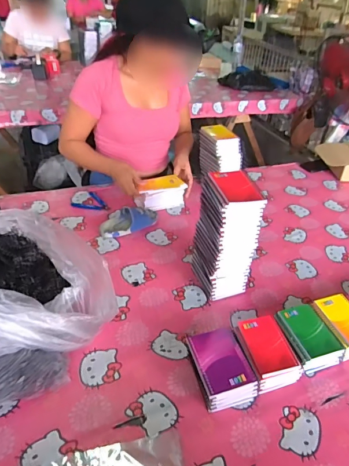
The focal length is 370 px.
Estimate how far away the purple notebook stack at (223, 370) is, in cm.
70.5
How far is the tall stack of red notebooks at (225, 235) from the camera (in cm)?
84.5
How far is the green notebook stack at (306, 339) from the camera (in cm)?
79.1
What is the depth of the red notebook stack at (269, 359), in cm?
75.0
